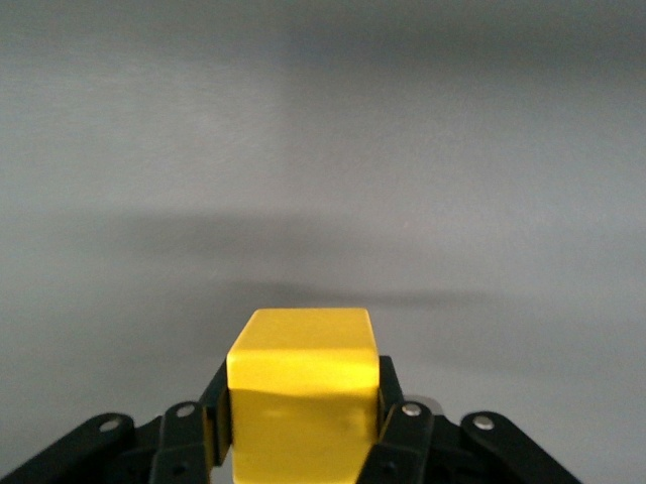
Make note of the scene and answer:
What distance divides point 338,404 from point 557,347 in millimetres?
227

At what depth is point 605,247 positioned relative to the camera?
10.30 inches

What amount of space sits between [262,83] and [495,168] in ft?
0.529

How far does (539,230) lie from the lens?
0.262 metres

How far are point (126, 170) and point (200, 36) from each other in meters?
0.103

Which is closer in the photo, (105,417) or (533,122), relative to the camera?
(105,417)

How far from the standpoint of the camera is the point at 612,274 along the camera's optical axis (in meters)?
0.265

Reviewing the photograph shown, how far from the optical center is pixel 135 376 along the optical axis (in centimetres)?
30.4

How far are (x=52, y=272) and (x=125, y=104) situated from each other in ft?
0.453

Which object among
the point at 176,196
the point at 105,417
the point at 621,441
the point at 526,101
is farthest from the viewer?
the point at 621,441

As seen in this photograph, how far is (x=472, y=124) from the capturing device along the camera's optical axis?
25.0cm

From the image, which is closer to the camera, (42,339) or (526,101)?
(526,101)

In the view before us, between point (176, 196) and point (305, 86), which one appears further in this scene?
point (176, 196)

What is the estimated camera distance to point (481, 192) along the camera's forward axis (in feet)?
0.848

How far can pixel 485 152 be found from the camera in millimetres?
253

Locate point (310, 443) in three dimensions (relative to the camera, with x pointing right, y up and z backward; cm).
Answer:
(-0.5, -6.4, -12.4)

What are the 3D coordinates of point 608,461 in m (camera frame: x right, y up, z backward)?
(0.216, -0.166, -0.296)

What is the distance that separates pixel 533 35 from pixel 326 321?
0.723 ft

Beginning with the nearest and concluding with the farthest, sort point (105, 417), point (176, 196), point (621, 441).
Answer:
point (105, 417) → point (176, 196) → point (621, 441)

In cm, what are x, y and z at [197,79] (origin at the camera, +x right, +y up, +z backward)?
(-8.4, 10.8, -25.4)

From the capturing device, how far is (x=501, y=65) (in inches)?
9.52

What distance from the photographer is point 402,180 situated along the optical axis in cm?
26.0

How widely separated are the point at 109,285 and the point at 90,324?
3.7cm
